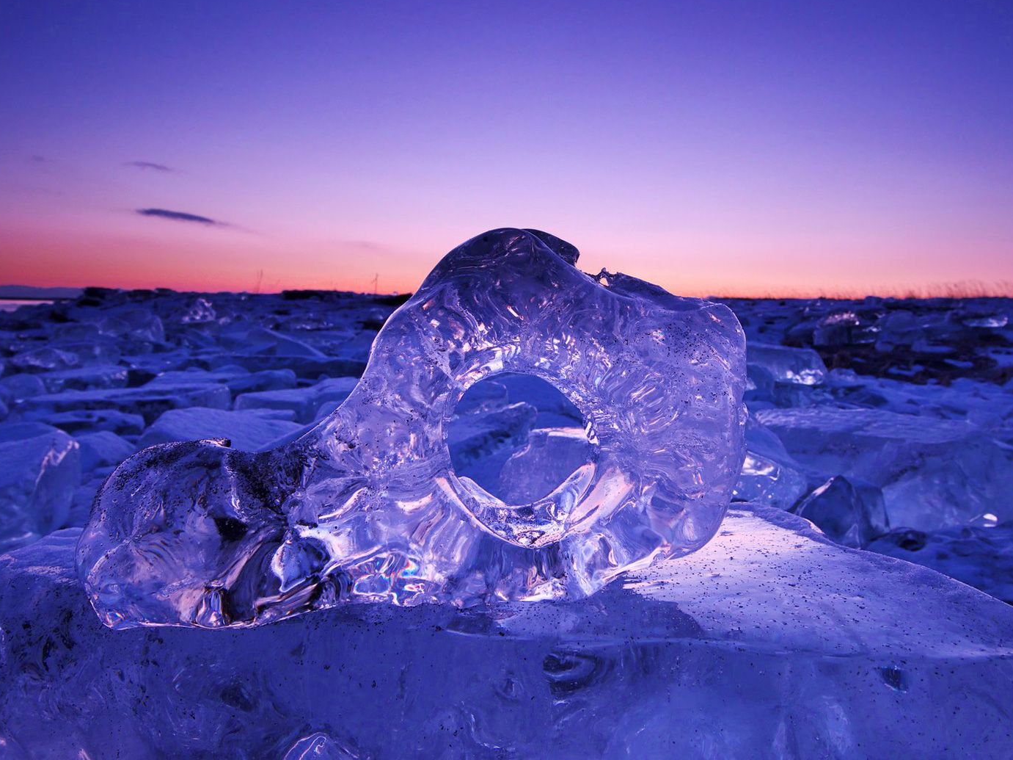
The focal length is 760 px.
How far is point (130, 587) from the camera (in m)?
0.348
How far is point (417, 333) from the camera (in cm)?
37.7
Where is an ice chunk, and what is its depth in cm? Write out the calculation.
Location: (406, 479)
Edge pixels: (86, 580), (741, 357)
Apparent size = √((741 - 86)² + (580 - 357)²) = 692 px
Physical size ≈ 35.0 cm
Depth = focal length · physical size / apparent size = 760 · 35.0 / 692 = 38.4 cm
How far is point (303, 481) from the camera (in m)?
0.369
